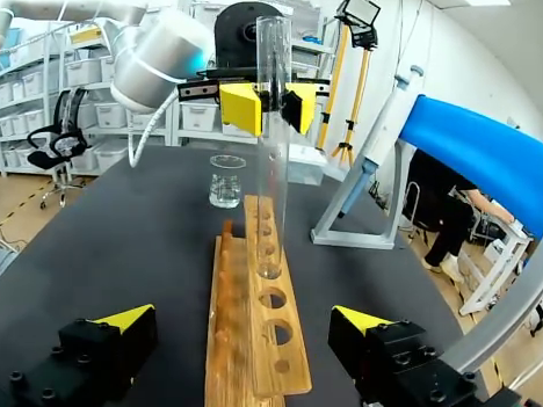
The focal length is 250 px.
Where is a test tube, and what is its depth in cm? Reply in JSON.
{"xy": [272, 28], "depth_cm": 10.1}
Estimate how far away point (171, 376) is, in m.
0.186
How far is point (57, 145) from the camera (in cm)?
134.8
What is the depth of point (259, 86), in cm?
12.4
